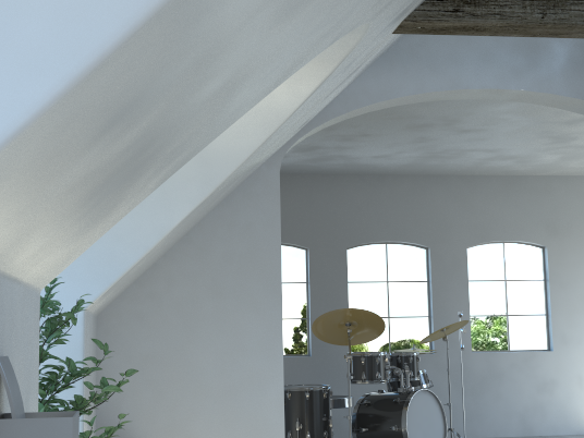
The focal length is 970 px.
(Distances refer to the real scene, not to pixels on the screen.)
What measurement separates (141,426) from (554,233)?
7157 millimetres

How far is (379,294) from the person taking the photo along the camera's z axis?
35.7ft

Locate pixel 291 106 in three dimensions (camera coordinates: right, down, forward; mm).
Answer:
(-2, -456, 3889)

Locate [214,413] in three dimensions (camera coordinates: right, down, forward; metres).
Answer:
(-0.42, 1.06, 5.28)

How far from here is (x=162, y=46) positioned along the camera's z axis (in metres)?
1.14

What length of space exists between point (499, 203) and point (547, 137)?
220cm

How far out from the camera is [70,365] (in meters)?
3.49

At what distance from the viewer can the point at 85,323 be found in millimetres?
4118

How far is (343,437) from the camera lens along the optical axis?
10.5 m

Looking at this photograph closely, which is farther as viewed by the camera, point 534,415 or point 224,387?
point 534,415

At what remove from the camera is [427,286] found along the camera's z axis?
432 inches

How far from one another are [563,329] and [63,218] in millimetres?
10126

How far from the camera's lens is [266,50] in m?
1.83

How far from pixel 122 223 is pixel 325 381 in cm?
681

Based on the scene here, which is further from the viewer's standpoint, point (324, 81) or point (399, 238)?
point (399, 238)

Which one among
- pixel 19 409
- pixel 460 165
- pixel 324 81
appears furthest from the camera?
pixel 460 165

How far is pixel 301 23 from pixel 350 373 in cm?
673

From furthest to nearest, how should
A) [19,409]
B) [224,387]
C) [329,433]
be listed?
[329,433]
[224,387]
[19,409]

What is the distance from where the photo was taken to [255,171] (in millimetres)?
5473

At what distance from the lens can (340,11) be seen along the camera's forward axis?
2.23m

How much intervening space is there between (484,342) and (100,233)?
365 inches

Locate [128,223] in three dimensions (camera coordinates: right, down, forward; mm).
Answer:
(-697, 20, 4097)

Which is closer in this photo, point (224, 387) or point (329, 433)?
point (224, 387)
